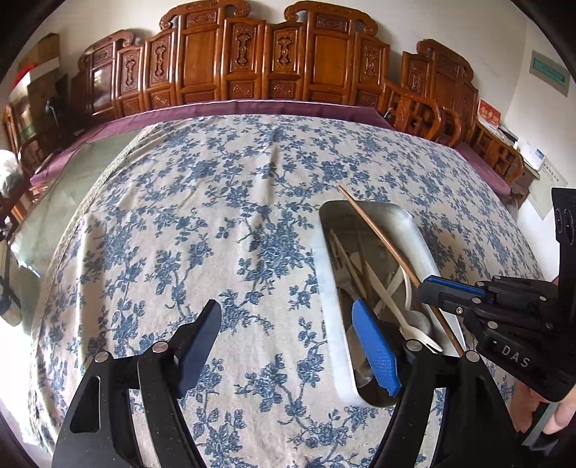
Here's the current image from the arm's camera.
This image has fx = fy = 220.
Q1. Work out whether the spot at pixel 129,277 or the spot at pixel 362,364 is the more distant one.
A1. the spot at pixel 129,277

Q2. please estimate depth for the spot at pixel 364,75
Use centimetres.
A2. 92.0 centimeters

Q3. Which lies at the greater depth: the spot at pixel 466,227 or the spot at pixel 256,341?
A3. the spot at pixel 466,227

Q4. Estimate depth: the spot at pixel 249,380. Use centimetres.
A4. 17.0 centimeters

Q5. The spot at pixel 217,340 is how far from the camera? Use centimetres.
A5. 19.0 centimeters

